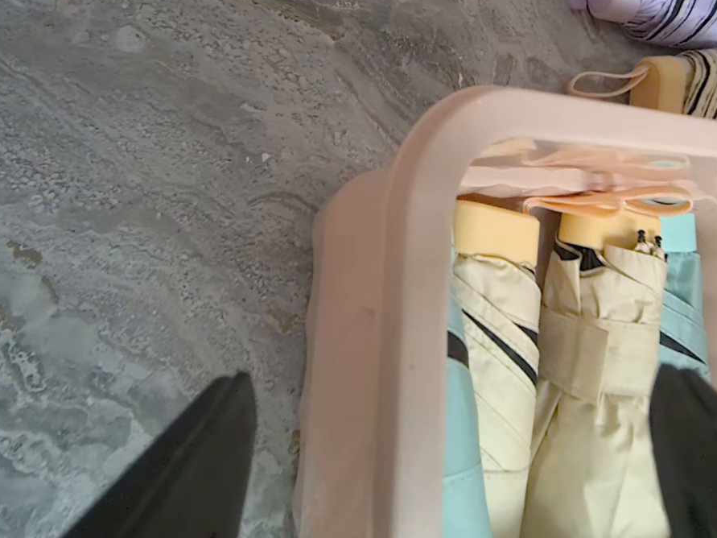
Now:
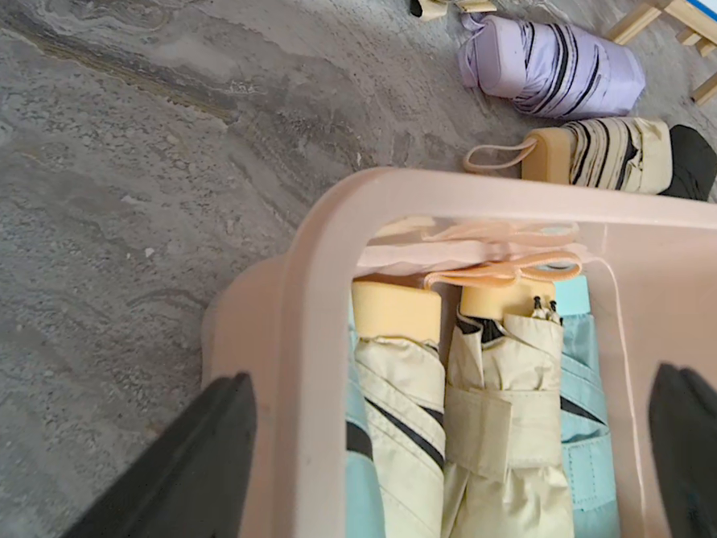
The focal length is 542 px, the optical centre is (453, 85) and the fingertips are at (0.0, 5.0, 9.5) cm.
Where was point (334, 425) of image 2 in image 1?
[436, 335]
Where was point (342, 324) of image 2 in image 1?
[444, 240]
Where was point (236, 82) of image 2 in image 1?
out of view
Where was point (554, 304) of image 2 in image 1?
[659, 239]
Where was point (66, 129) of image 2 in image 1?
[191, 38]
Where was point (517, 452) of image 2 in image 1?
[612, 379]
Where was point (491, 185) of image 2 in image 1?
[597, 111]
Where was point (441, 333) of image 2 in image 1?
[538, 257]
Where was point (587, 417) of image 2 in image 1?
[686, 354]
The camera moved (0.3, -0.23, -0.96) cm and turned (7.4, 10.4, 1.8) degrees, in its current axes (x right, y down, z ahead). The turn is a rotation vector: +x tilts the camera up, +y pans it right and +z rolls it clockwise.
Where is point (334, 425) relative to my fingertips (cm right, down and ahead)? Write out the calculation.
In image 1: (436, 335)
Lens distortion: small, but non-square pixels can throw off triangulation
Depth by eye: about 11.2 cm
Right of the camera: about -2.5 cm
Down from the camera: about 6.6 cm
From the fingertips = (right, down, depth) - fingertips = (-2.5, 6.6, 11.2) - (0.0, 5.0, 9.5) = (-2.5, 1.6, 1.7) cm
Between the fingers? no
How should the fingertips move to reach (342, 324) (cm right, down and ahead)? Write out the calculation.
In image 1: (444, 240)
Lens distortion: small
Without the rotation = (444, 240) rotated by (-7.4, -10.4, -1.8) degrees = (348, 325)
Parallax in x = 348 - 342 = 6 px, too small to triangulate
Depth by eye: about 11.7 cm
Right of the camera: about -2.4 cm
Down from the camera: about 4.8 cm
From the fingertips = (right, down, depth) - fingertips = (-2.4, 4.8, 11.7) - (0.0, 5.0, 9.5) = (-2.4, -0.2, 2.2) cm
Between the fingers? no
